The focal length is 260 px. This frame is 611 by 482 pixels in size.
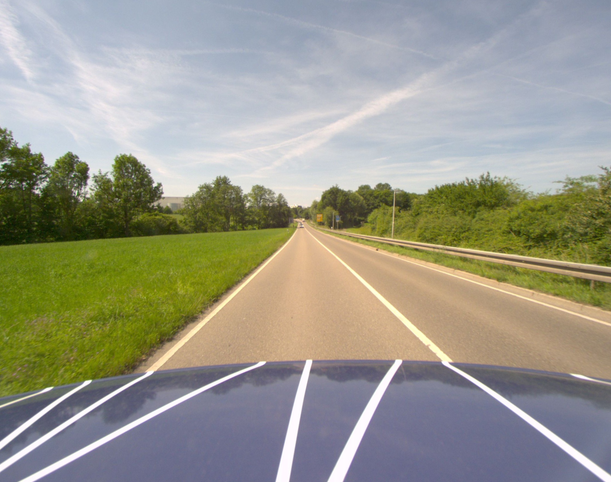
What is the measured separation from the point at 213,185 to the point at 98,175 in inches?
1240

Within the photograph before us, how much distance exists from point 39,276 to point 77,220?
4998cm

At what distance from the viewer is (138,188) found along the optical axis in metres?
54.6

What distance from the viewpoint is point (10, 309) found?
217 inches

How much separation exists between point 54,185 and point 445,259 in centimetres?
5650

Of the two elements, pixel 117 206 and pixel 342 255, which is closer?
pixel 342 255

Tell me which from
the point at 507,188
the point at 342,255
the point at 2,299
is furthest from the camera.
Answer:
the point at 507,188

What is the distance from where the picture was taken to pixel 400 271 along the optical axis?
9.78 meters

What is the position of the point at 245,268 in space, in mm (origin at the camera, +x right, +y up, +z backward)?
(-2046, -918, -9124)

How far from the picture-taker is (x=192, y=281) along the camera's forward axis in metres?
7.70

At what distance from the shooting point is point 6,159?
37971 mm

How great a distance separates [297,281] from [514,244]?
35.1ft

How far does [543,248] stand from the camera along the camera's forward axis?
10755mm

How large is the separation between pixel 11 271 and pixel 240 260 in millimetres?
9338

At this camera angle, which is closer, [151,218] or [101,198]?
[101,198]

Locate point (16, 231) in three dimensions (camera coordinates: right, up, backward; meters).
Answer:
(-43.84, 1.50, -40.90)

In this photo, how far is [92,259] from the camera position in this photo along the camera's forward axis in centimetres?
1592

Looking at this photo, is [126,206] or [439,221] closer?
[439,221]

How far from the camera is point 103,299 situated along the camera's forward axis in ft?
20.4

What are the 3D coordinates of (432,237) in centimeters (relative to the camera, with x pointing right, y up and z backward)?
(938, 31, -1939)

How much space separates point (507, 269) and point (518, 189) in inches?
708

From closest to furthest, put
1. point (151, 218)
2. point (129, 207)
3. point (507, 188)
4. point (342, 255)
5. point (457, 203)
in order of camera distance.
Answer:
point (342, 255) < point (457, 203) < point (507, 188) < point (129, 207) < point (151, 218)

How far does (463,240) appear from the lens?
1613 cm
